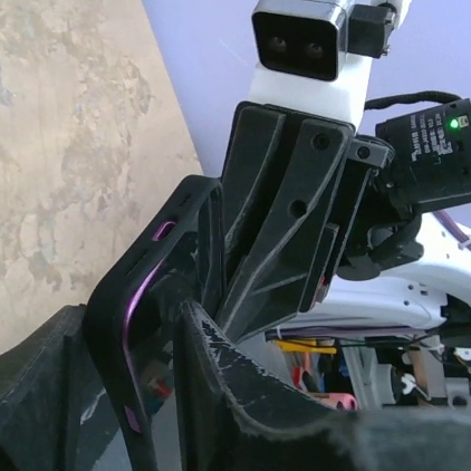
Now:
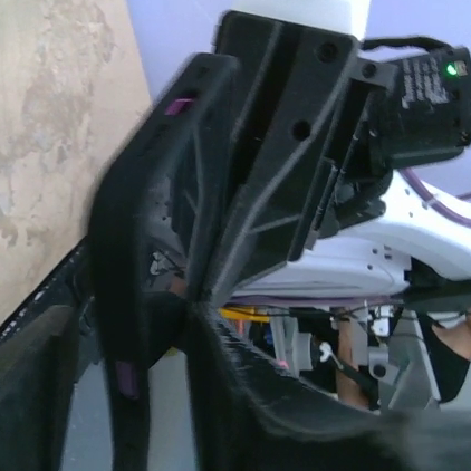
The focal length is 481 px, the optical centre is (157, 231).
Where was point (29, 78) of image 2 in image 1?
[68, 138]
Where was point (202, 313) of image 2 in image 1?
on the gripper
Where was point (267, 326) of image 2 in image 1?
[339, 358]
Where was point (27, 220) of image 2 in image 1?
[70, 266]
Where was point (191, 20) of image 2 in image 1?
[225, 64]
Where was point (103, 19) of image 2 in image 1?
[138, 74]
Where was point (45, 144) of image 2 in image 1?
[85, 195]
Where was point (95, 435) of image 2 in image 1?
hidden
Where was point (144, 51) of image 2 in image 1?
[183, 98]
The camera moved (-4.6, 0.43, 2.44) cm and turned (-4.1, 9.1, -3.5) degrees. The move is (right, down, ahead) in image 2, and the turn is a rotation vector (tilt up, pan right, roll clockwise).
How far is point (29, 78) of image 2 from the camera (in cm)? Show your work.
In image 1: (68, 138)
Lens distortion: small
With the camera's turn undone = (68, 138) rotated by (4.1, -9.1, 3.5) degrees = (-9, 89)
Parallax in x = -9 - 29 = -38 px
Pixels from centre = -9 - 157 = -166 px
Depth = (focal length × move right - pixels from centre × move ahead) / parallax = (481 × (-4.6) - (-166) × 2.44) / (-38) = (-2212.6 - (-405.04)) / (-38) = -1807.56 / (-38) = 47.6 cm
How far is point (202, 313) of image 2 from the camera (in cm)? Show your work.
In image 1: it moves with the camera, so can't triangulate
Depth by eye ≈ 12.8 cm
